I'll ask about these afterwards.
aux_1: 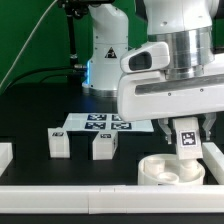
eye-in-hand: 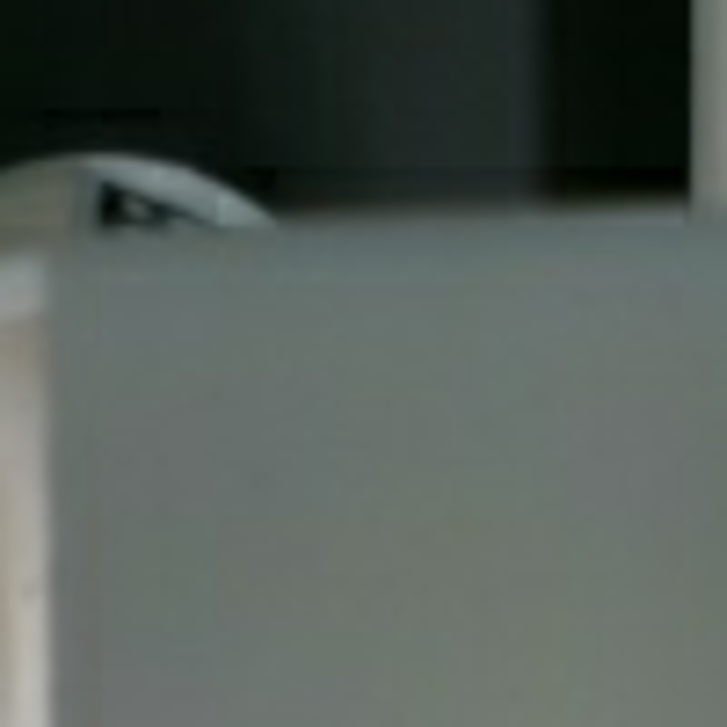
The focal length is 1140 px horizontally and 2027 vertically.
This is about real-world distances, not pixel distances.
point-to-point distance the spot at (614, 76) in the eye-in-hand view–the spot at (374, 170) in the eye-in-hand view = 30 mm
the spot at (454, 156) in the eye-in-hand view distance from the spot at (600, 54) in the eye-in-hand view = 19 mm
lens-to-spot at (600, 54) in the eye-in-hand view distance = 139 mm
